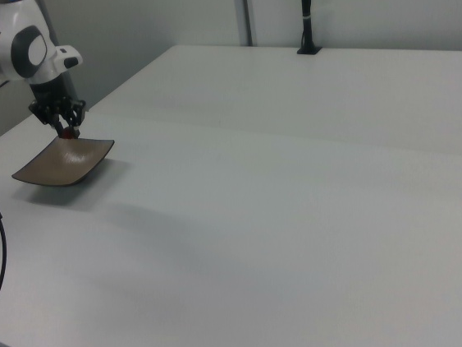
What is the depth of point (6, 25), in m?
0.957
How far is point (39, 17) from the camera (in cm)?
102.0
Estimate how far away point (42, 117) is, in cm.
119.2
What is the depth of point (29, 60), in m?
0.959
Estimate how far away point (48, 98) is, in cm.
111.4
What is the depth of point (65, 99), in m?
1.142
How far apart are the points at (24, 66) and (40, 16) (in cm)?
13.3
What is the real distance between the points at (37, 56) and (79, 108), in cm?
19.3
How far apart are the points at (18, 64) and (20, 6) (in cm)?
12.3
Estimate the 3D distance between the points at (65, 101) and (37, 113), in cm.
9.2
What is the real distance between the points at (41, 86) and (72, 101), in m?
0.084
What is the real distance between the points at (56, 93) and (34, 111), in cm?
10.7
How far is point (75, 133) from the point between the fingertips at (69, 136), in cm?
3.0
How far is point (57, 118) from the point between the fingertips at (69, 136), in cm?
5.2
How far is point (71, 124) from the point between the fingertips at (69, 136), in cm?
5.6
